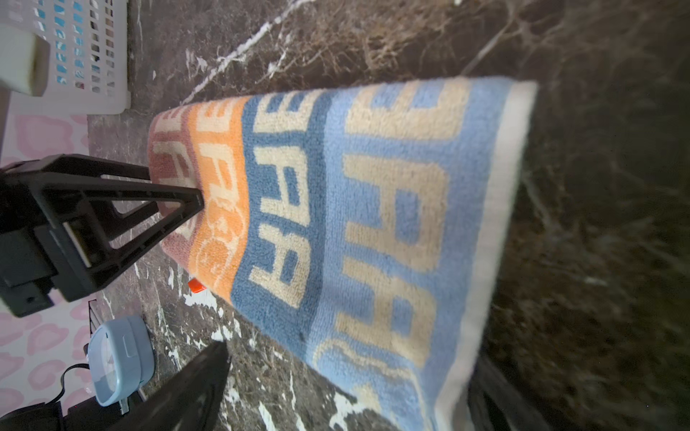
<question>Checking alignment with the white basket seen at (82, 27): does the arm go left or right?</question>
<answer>left</answer>
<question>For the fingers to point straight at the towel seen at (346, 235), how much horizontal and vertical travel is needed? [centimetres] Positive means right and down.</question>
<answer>[+0.3, -3.1]</answer>
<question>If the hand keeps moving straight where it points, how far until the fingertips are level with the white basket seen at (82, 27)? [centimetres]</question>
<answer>26.2</answer>
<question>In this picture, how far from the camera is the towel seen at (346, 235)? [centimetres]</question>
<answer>10.9</answer>
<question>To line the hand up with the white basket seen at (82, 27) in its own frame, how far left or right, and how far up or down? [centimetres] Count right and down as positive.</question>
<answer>[-27.9, -14.1]</answer>
